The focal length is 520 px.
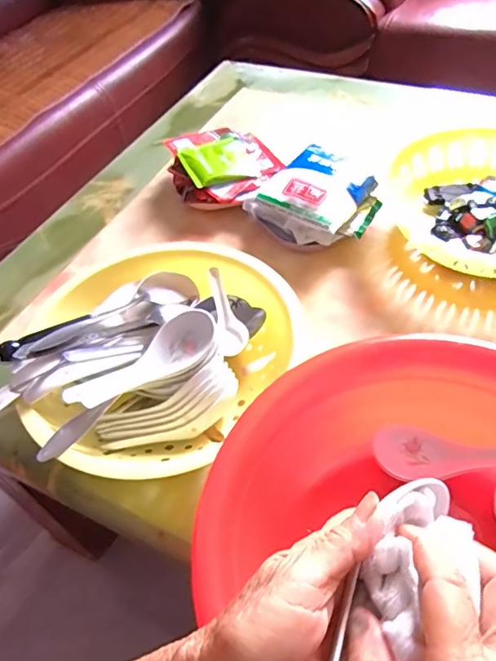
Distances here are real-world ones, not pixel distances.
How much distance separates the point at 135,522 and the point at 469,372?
0.950 ft

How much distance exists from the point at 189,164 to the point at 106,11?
3.167 ft

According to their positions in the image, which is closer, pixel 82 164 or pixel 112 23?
pixel 82 164

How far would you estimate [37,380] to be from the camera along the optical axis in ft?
1.405

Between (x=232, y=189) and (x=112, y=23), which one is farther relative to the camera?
(x=112, y=23)

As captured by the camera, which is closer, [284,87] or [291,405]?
[291,405]

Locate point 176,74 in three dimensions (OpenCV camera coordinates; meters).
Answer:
(-0.184, -0.658, 1.327)

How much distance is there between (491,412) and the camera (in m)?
0.391

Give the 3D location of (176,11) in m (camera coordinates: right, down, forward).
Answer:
(-0.191, -0.856, 1.383)

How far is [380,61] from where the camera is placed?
123.7 cm

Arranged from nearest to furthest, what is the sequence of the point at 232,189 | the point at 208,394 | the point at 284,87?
the point at 208,394 → the point at 232,189 → the point at 284,87

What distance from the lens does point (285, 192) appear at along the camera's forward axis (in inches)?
23.22

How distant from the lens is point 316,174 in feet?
1.977

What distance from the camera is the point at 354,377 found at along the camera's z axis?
40.2 centimetres

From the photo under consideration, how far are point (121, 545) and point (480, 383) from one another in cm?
70.3

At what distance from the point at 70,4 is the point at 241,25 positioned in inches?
23.29

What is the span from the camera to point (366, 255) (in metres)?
0.583

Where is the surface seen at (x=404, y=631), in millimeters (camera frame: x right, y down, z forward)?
(65, 126, 216)

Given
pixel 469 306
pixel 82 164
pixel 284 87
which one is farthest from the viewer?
pixel 82 164

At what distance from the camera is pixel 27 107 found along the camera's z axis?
1074 millimetres

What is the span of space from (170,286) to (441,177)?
37.9cm

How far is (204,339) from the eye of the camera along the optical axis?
0.445 m

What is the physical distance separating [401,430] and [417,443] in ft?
0.053
